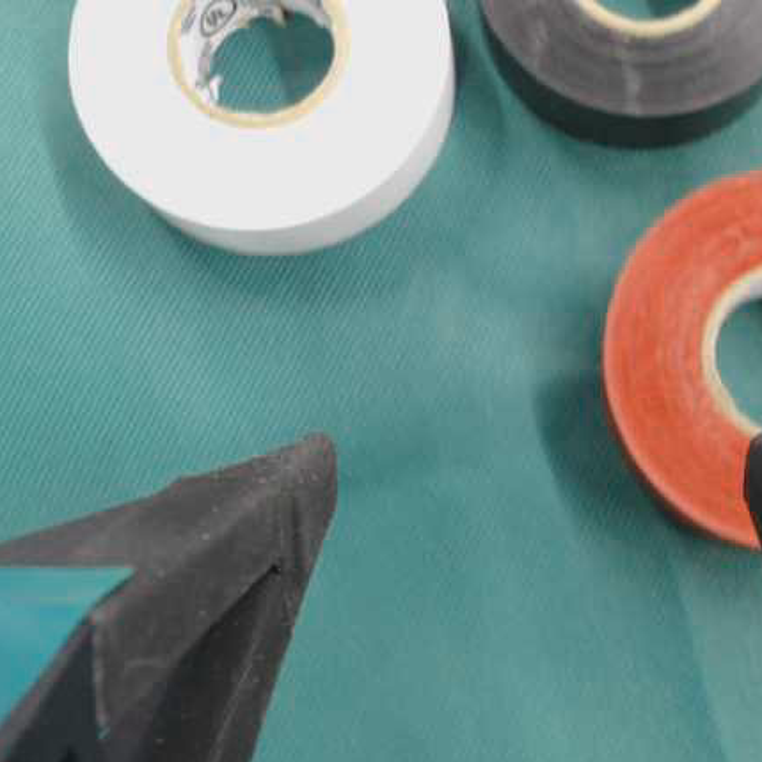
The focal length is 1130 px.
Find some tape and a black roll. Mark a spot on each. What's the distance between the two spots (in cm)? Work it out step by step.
Tape: pixel (286, 182), depth ≈ 22.1 cm
Black roll: pixel (615, 79), depth ≈ 22.3 cm
Difference across the image ≈ 6.8 cm
Depth difference = 22.3 − 22.1 = 0.2 cm
Distance = √(difference across the image² + depth difference²) = √(6.8² + 0.2²) = 6.8 cm
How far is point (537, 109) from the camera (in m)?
0.237
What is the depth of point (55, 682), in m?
0.089
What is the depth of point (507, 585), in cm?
22.7
